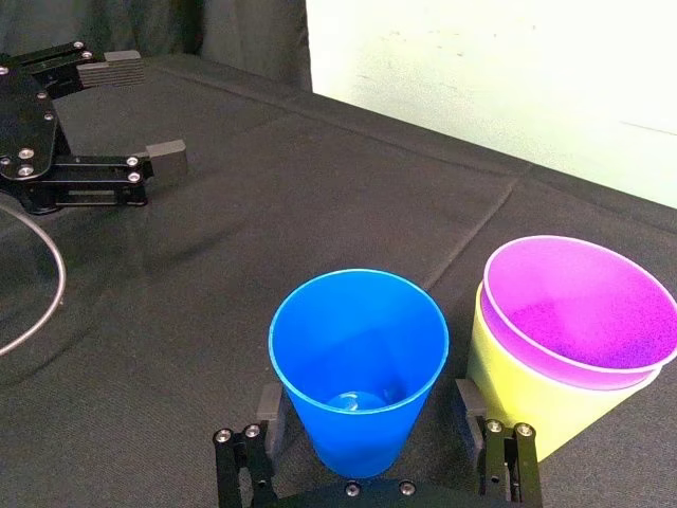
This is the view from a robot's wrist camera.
Identify the one closer to the camera: the purple cup at (x=577, y=307) or the yellow-green cup at (x=518, y=397).
=> The yellow-green cup
Please verify whether the lens is less than 500mm from the blue cup at (x=359, y=350). Answer yes or no.
=> Yes
Estimate the camera's range to point (x=584, y=53).
=> Around 533mm
In this picture, how far from the camera is point (x=286, y=21)?
=> Around 678mm
Distance of point (x=344, y=256) from the lens?
=> Around 300mm
Determine whether point (x=635, y=46) or point (x=492, y=141) is closer to the camera.
=> Point (x=635, y=46)
